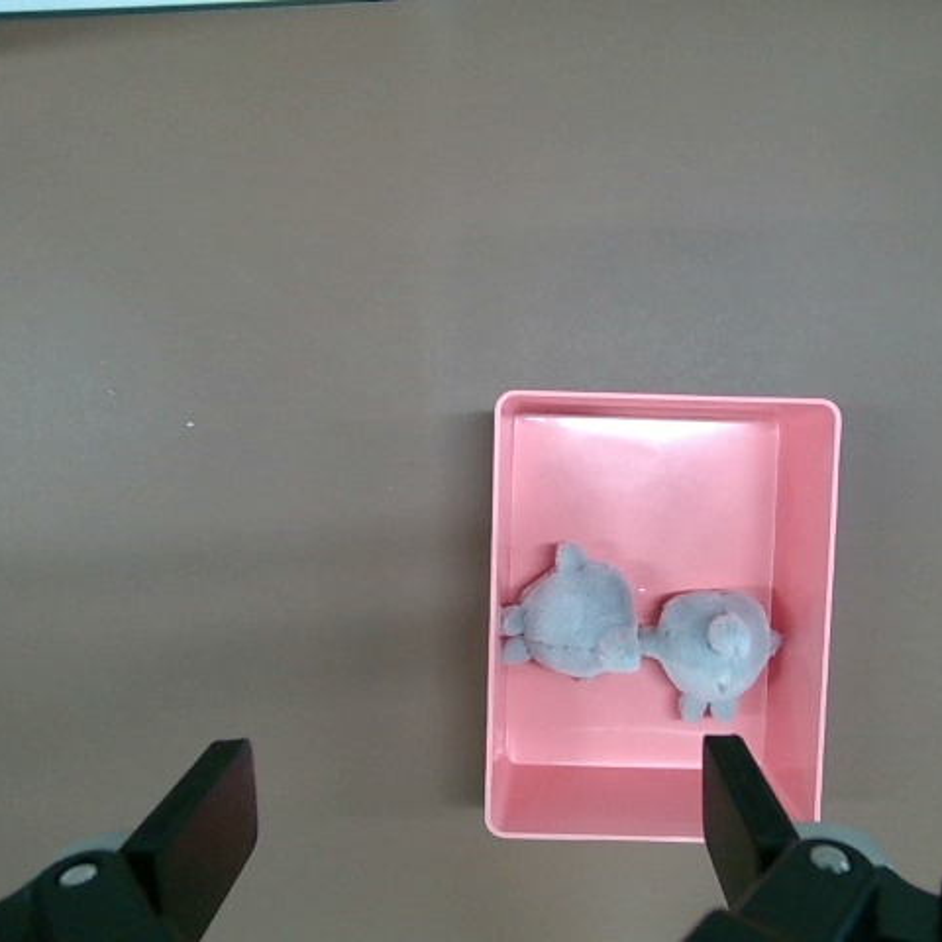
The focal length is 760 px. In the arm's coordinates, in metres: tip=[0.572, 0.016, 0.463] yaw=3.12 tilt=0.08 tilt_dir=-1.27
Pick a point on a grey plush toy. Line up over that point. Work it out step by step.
Grey plush toy: at (574, 623)
Spot straight below the gripper: (524, 522)
Gap right in the picture ≈ 0.038 m
Gap up in the picture ≈ -0.069 m
Picture right, in the arm's axes = (cos(yaw), sin(yaw)) = (cos(3.12), sin(3.12)) = (-1.000, 0.022)
Picture up, in the arm's axes = (-sin(yaw), cos(yaw)) = (-0.022, -1.000)
Move = gap right * picture right + gap up * picture up = 0.038 * (-1.000, 0.022) + (-0.069) * (-0.022, -1.000) = (-0.036, 0.070) m
New position = tip + move = (0.572, 0.016) + (-0.036, 0.070) = (0.536, 0.086) m
Distance to move = sqrt((-0.036)^2 + 0.070^2) = 0.079 m
Lined up before the move (within 0.02 m)? 0.079 >= 0.02, so no
